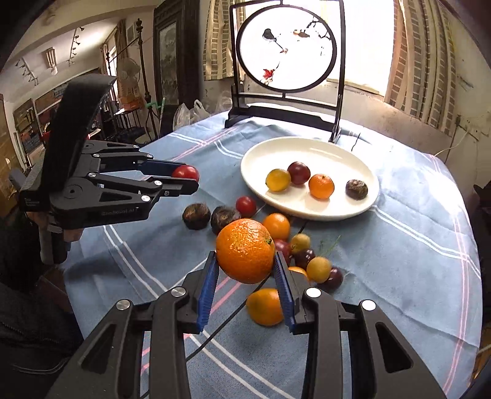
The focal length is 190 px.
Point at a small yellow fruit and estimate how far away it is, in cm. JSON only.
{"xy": [319, 268], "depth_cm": 17.0}
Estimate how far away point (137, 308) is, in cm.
6.5
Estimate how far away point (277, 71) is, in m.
0.44
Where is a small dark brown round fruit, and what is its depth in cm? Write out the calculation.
Location: (196, 215)
Edge pixels: (182, 216), (210, 216)
Apparent span = 210 - 182 = 28 px
Real span ≈ 4.1 cm
Depth = focal length · real span / apparent span = 190 · 4.1 / 28 = 27.8 cm
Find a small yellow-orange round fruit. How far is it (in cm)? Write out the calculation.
Location: (276, 223)
Edge pixels: (270, 214), (287, 239)
Apparent span = √((287 - 270)² + (239 - 214)²) = 30 px
Real span ≈ 3.8 cm
Depth = focal length · real span / apparent span = 190 · 3.8 / 30 = 24.1 cm
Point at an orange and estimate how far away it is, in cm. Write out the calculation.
Location: (244, 243)
Edge pixels: (245, 218), (245, 283)
Apparent span = 283 - 218 = 65 px
Real span ≈ 4.2 cm
Depth = focal length · real span / apparent span = 190 · 4.2 / 65 = 12.3 cm
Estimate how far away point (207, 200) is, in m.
0.30
